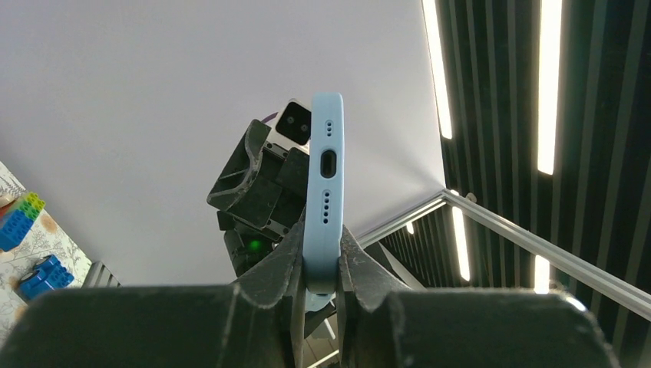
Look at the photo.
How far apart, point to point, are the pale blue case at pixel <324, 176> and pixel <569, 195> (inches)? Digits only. 94.9
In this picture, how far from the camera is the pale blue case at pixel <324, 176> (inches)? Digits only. 4.5
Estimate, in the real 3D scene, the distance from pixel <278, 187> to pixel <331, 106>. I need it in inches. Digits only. 8.4
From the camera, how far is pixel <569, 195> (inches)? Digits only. 79.1
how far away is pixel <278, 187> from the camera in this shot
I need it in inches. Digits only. 13.0
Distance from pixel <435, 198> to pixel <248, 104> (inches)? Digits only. 25.2
